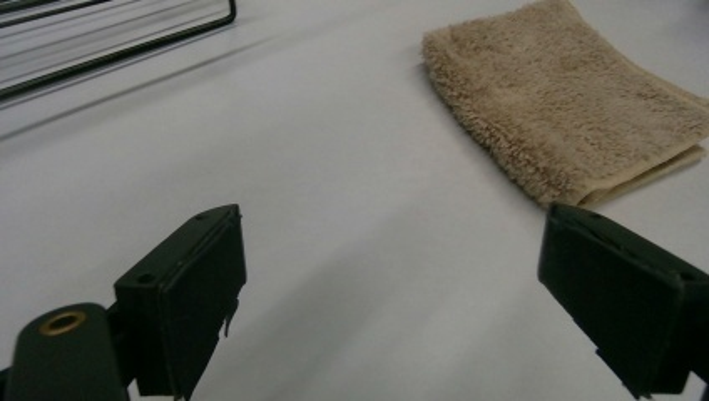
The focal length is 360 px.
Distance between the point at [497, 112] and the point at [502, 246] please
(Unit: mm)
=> The distance is about 70 millimetres.
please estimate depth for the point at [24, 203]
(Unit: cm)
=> Roughly 15.1 centimetres from the viewpoint.
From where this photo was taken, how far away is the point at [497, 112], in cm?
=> 18.5 centimetres or so.
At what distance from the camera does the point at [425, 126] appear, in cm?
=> It's 19.8 centimetres away.
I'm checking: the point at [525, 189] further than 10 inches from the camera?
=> No
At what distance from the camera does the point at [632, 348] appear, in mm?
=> Roughly 69 millimetres.
